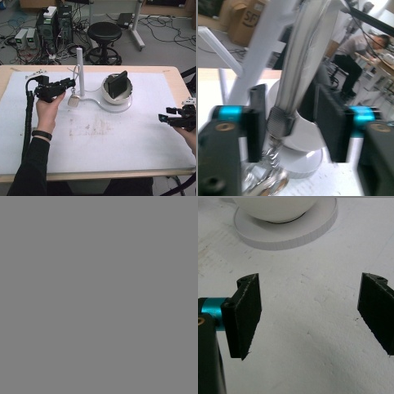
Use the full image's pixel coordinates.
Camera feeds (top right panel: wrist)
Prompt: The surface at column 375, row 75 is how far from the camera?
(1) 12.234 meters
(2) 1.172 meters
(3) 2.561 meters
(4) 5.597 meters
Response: 3

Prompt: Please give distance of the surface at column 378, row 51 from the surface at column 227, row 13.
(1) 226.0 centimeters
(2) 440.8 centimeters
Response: 1

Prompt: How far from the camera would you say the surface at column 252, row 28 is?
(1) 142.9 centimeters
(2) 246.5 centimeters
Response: 2

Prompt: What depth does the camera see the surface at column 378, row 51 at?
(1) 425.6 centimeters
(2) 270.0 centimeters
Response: 2

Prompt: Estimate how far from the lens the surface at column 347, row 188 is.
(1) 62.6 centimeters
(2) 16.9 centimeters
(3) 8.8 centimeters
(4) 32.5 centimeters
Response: 4

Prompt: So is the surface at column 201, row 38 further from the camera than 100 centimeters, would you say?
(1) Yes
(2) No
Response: 1

